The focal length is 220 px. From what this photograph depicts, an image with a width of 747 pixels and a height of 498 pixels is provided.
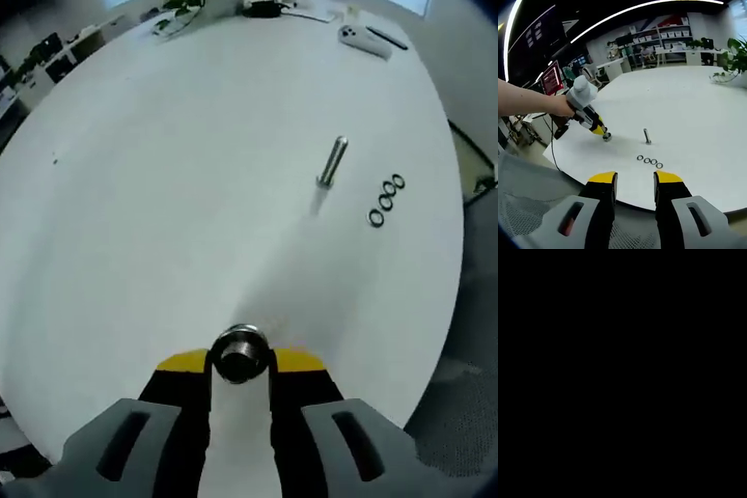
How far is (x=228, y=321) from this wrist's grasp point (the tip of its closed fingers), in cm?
4.8

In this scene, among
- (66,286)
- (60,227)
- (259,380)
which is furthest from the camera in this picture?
(60,227)

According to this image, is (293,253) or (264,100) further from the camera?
(264,100)

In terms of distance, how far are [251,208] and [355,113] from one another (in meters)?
0.204

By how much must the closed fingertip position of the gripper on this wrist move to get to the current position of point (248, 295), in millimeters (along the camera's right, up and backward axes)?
(9, 16, -52)

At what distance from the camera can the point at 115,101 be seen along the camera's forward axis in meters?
0.271

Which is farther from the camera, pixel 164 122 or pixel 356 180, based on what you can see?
pixel 164 122

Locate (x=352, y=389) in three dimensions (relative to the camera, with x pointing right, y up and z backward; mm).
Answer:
(93, -121, -148)

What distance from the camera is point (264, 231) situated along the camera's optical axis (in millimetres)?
189

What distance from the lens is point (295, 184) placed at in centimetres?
20.0

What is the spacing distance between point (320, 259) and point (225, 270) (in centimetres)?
8.0

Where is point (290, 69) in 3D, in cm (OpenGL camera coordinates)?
(7.1, 28.6, -26.2)

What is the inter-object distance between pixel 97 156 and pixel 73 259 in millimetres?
146

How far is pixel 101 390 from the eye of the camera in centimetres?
15.3

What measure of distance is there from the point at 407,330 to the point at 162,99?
0.419 metres

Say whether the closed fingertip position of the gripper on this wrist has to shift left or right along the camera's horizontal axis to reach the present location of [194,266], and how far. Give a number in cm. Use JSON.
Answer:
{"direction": "left", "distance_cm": 3.8}

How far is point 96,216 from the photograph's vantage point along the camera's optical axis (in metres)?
0.204

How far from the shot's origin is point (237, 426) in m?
0.144

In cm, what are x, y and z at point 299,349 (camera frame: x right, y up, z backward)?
(4.1, -8.0, -16.1)

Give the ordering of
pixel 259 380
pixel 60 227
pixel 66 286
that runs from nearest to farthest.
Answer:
1. pixel 259 380
2. pixel 66 286
3. pixel 60 227

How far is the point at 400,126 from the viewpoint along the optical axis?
0.222m

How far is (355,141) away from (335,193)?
0.278ft

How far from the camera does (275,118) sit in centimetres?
22.6

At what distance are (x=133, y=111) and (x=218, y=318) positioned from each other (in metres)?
0.317

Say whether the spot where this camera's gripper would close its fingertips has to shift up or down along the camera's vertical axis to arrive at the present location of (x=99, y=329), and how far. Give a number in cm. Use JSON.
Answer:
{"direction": "down", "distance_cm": 2.6}

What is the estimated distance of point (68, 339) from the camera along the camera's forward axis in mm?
168

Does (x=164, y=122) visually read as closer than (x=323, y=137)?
No
